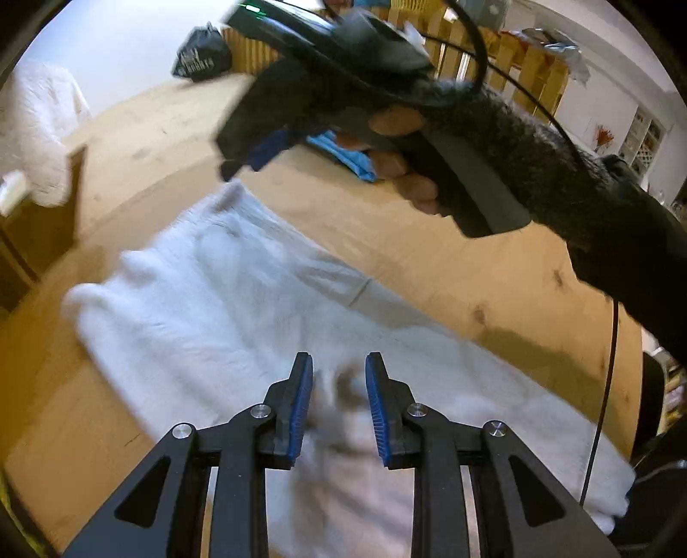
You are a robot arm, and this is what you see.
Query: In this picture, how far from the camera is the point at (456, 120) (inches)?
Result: 3.1 in
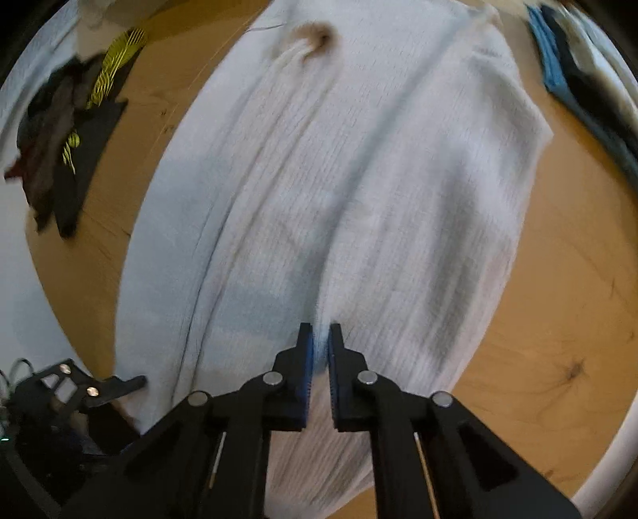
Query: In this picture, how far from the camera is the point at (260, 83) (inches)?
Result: 5.4 in
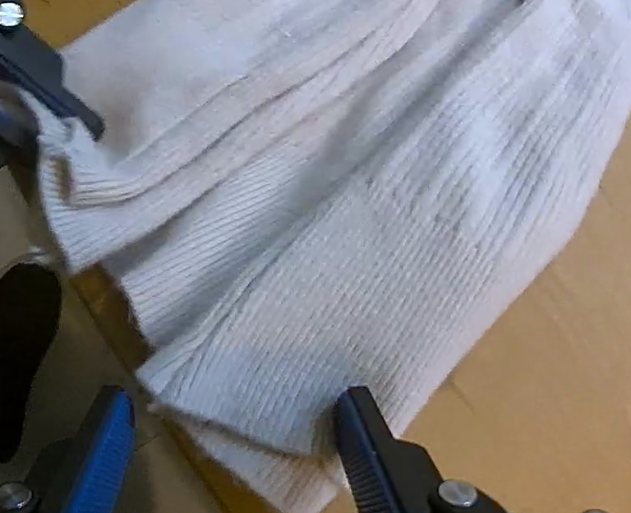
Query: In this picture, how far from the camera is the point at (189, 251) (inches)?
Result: 5.3 in
